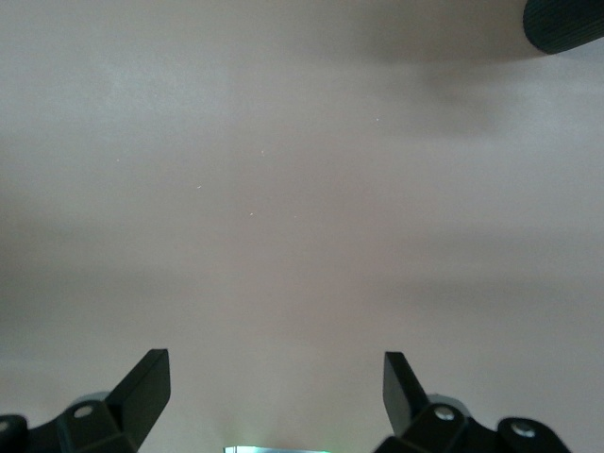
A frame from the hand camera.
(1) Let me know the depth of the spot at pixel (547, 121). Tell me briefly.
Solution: The depth of the spot at pixel (547, 121) is 0.515 m.
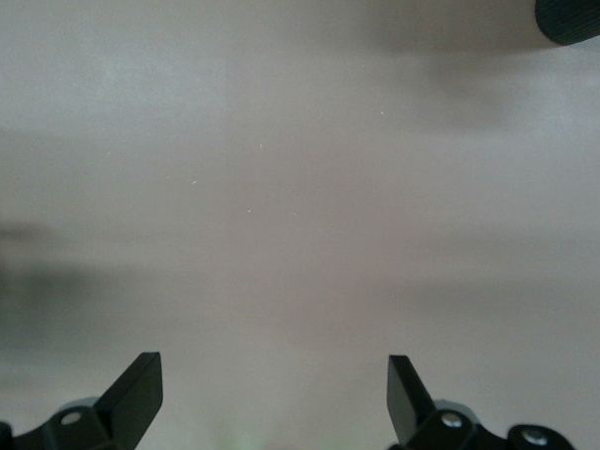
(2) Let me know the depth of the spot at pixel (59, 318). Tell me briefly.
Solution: The depth of the spot at pixel (59, 318) is 0.623 m.
